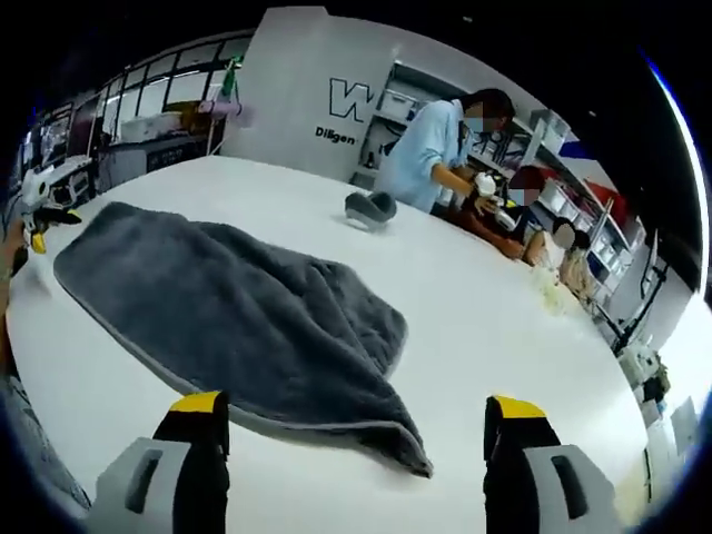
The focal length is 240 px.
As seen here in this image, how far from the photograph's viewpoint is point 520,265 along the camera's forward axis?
971 mm

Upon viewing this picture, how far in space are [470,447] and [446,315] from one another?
248mm

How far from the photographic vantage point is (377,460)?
17.9cm

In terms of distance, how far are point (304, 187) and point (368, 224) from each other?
1.073 ft

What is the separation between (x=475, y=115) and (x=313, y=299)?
1.131 meters

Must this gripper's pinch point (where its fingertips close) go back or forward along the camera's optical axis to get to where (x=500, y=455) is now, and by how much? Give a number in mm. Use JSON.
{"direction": "back", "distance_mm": 69}

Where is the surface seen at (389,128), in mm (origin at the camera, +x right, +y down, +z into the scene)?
(345, -1697, 2087)

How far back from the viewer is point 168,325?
20.2 centimetres

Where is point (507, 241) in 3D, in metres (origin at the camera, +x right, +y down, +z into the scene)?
(0.752, -0.223, 0.987)

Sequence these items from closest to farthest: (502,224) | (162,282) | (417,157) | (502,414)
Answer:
(502,414), (162,282), (417,157), (502,224)

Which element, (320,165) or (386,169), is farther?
(320,165)

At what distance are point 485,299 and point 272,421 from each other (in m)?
0.526

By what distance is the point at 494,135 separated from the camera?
1.956 meters

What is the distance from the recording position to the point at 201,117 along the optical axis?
1567mm

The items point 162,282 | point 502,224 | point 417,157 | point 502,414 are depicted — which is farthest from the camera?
point 502,224

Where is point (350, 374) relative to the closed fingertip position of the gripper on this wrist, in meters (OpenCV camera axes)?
(-0.018, 0.036, 0.102)

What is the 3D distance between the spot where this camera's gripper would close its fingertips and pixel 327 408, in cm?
10.6

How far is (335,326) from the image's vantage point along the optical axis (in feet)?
0.962

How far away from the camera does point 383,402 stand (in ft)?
0.666

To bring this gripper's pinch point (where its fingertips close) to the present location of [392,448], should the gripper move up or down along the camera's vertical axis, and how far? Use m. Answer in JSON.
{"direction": "down", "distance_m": 0.099}

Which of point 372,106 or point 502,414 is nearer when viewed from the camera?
point 502,414

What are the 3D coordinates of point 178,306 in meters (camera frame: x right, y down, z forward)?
(-0.222, 0.025, 0.228)

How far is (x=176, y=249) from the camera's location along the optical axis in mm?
299

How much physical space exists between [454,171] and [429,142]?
0.798 ft

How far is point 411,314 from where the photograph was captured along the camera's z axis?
1.242 ft

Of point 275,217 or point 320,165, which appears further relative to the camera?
point 320,165

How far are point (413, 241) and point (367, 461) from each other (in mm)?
573
